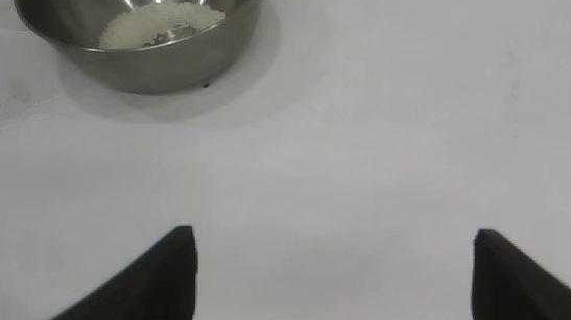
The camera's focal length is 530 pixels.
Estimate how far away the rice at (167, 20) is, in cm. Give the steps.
True span ≈ 10.5 cm
Edges: (101, 35), (218, 10)
Span in pixels = sqrt((218 - 101)^2 + (35 - 10)^2) = 120 px
Depth = focal length * true span / span in pixels = 530 * 10.5 / 120 = 46.4 cm
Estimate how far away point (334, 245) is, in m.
0.35
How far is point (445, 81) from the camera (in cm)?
45.4
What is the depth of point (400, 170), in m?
0.39
